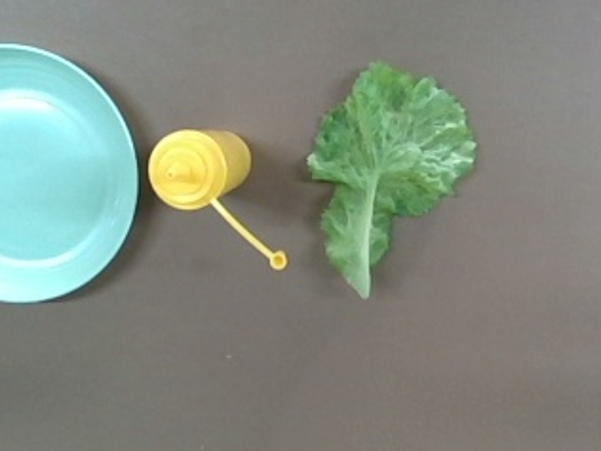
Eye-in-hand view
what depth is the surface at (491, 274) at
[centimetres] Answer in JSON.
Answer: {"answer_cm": 58.5}
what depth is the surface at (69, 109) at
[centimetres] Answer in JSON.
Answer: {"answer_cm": 57.4}
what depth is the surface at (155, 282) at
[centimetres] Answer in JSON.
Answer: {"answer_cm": 59.9}
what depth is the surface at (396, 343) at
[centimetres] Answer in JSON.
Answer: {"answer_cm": 59.6}
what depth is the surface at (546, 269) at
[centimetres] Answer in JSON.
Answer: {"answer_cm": 58.2}
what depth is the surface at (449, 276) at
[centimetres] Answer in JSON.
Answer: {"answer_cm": 58.7}
